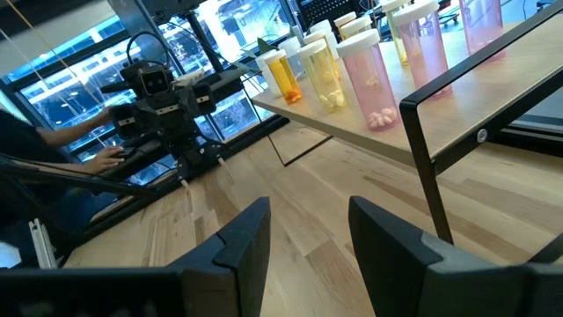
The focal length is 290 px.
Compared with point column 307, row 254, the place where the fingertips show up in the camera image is higher.
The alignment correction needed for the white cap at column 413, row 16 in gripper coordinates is 8.2 cm to the right and 8.1 cm up.
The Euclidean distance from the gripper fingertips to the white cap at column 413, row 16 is 17.8 cm.
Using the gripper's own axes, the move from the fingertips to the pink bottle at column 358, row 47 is 3.7 cm to the right, 5.8 cm up and 11.1 cm forward.
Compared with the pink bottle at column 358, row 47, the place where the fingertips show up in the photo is lower.
